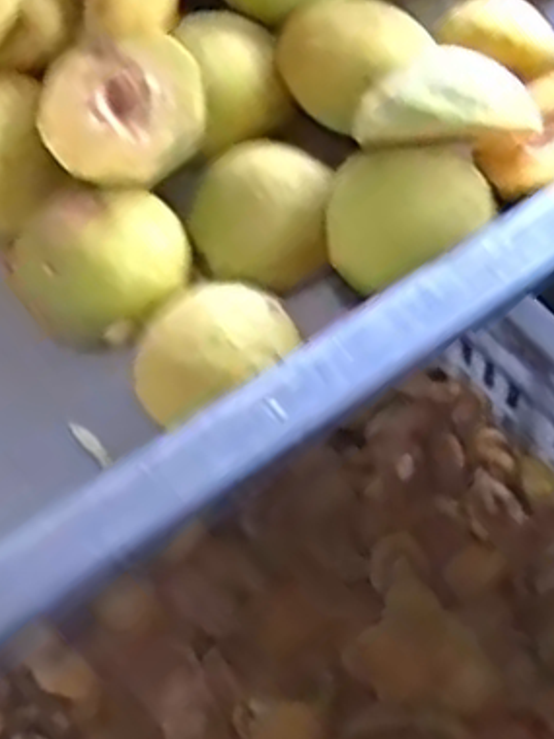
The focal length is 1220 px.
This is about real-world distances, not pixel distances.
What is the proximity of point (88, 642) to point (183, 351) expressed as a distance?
0.936 ft

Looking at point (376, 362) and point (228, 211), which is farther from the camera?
point (228, 211)

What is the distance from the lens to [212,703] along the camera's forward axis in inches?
24.82

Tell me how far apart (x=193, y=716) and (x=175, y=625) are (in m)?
0.044

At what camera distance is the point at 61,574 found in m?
0.367

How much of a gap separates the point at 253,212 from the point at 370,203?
1.64 inches

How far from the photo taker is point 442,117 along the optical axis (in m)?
0.396

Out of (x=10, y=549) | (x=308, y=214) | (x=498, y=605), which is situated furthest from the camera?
(x=498, y=605)

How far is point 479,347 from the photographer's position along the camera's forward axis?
24.47 inches

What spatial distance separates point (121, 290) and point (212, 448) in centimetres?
8.6

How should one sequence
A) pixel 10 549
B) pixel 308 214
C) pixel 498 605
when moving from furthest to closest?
1. pixel 498 605
2. pixel 308 214
3. pixel 10 549

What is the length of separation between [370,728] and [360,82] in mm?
317

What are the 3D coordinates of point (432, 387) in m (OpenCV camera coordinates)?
(0.084, 0.009, 0.661)

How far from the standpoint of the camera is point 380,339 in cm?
38.3

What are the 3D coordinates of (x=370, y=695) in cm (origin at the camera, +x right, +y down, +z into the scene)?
(4.6, 15.3, 60.7)

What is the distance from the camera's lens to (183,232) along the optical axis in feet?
1.482

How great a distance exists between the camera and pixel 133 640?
2.127 feet

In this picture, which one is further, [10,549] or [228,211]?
[228,211]

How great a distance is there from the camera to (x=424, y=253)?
0.431m

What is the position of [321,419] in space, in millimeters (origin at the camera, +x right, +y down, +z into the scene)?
(14, 15, 379)

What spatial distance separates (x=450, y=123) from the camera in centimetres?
39.6

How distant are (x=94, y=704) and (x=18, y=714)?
0.040 meters

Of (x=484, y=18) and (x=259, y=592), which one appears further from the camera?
(x=259, y=592)
